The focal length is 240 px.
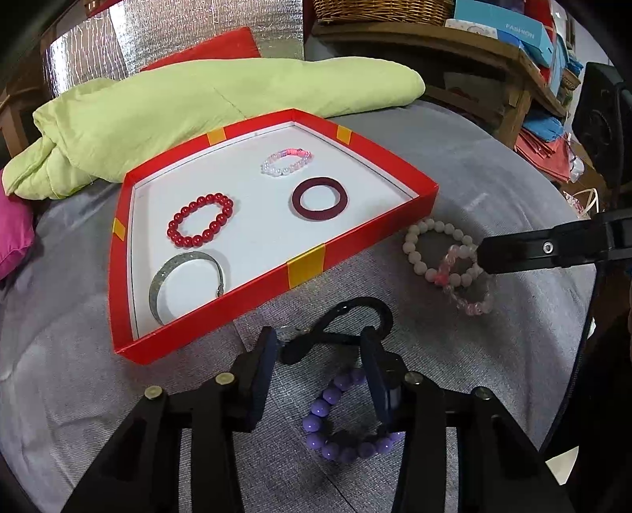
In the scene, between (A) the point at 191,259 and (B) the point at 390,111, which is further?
(B) the point at 390,111

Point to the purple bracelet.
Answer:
[344, 418]

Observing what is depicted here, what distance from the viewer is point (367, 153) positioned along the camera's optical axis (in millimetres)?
230

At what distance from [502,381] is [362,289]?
11.8 cm

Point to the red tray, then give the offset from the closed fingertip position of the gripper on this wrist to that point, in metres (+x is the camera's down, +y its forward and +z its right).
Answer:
[304, 268], offset (-0.036, 0.016, -0.006)

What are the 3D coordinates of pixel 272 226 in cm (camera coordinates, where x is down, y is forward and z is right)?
(-3.5, 18.6, -3.4)

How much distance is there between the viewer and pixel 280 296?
0.154 meters

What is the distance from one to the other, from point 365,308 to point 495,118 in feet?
2.604

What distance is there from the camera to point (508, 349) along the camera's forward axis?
12.1 cm

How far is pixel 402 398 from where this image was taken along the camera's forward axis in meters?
0.070

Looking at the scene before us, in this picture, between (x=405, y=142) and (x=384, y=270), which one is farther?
(x=405, y=142)

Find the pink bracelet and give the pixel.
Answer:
(466, 284)

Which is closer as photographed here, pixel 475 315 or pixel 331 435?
pixel 331 435

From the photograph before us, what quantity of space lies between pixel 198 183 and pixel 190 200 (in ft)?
0.100

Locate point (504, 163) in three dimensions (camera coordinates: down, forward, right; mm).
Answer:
(-184, 291, 324)

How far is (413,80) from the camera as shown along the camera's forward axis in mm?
364

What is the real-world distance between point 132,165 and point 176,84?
13.6 centimetres

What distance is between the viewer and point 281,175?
0.230m

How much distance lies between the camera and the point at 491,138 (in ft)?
1.202

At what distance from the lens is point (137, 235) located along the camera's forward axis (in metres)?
0.196
